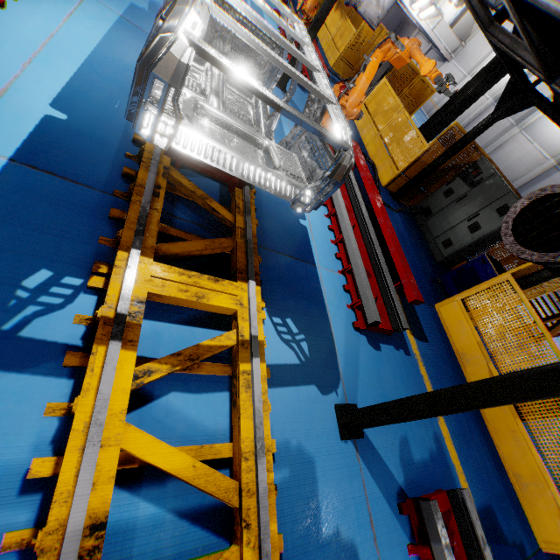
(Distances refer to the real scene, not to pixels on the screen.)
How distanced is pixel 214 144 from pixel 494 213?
24.2 ft

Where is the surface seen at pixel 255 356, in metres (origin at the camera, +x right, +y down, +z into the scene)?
(-0.24, 0.72, 2.65)

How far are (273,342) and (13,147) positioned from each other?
312cm

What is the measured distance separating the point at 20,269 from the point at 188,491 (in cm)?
210

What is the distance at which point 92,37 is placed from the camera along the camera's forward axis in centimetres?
399

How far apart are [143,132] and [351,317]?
11.4ft

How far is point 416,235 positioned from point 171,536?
8199mm

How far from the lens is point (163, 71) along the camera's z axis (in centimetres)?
175

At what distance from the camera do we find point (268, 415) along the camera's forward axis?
2.48 m

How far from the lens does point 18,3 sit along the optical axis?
349 cm

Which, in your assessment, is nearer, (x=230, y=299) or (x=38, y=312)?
(x=38, y=312)

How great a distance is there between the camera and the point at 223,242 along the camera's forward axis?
10.7 feet

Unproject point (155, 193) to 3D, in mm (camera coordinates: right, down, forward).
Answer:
(-1324, -915, 2973)

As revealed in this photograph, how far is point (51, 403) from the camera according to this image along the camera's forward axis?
1.86m

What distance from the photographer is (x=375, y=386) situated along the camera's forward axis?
151 inches

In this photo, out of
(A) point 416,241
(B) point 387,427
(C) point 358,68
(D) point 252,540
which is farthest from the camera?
(C) point 358,68

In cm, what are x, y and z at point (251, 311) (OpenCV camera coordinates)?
(-29, 32, 289)

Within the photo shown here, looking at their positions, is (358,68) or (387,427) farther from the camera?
(358,68)

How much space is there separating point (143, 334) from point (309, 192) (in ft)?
6.98

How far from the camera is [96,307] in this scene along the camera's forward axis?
7.59ft

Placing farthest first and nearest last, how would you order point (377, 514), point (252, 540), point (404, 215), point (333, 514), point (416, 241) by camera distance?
point (404, 215) > point (416, 241) > point (377, 514) > point (333, 514) > point (252, 540)

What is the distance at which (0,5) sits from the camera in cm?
326

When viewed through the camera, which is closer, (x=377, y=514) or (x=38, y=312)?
(x=38, y=312)
